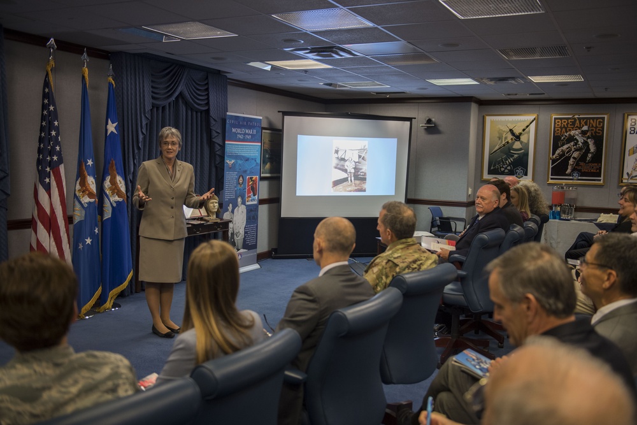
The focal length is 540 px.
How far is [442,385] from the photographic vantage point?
208cm

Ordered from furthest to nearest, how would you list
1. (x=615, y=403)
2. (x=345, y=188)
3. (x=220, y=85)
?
1. (x=345, y=188)
2. (x=220, y=85)
3. (x=615, y=403)

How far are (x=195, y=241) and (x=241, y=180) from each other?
1.10 meters

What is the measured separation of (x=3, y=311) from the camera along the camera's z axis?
4.59ft

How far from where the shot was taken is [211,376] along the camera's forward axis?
4.67 feet

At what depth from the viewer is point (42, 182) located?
474 centimetres

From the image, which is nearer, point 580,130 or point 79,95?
point 79,95

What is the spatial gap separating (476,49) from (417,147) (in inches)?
175

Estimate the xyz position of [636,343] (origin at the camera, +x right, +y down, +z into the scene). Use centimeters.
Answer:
(117, 48, 199)

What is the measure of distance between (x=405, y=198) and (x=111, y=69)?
16.8 ft

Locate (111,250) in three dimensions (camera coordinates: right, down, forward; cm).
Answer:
(-209, 38, 545)

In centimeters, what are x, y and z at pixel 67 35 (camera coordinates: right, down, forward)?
(-225, -159, 484)

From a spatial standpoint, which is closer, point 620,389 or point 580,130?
point 620,389

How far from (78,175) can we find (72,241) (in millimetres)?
713

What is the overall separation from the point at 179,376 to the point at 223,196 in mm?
5429

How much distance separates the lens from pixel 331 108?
996cm

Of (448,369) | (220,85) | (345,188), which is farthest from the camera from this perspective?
(345,188)

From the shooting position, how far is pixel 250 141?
738 centimetres

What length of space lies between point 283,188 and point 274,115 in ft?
3.93

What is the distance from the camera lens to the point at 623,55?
16.8 ft

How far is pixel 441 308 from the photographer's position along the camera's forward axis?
478cm

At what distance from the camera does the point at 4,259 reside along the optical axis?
459 centimetres

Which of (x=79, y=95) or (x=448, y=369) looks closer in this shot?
(x=448, y=369)
